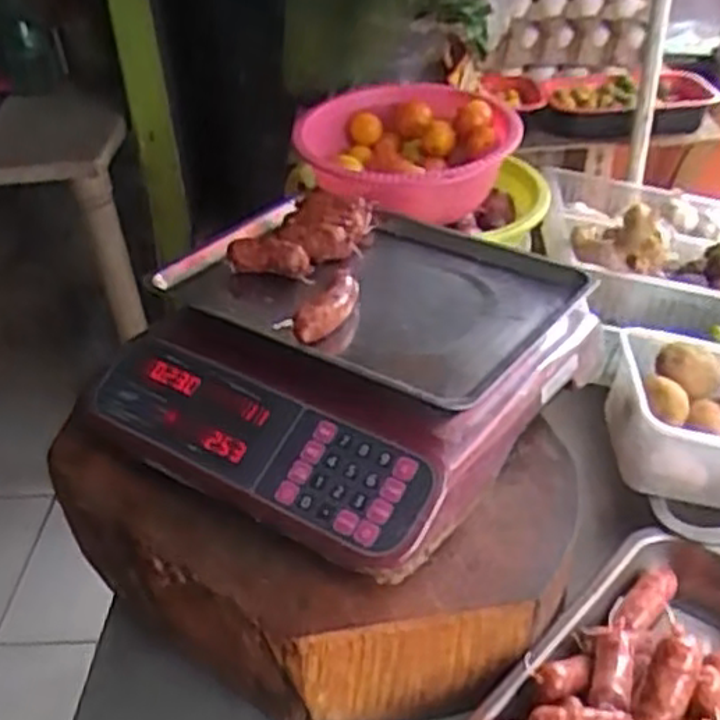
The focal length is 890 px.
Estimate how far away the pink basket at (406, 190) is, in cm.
96.3
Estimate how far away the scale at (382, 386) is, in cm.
75.4
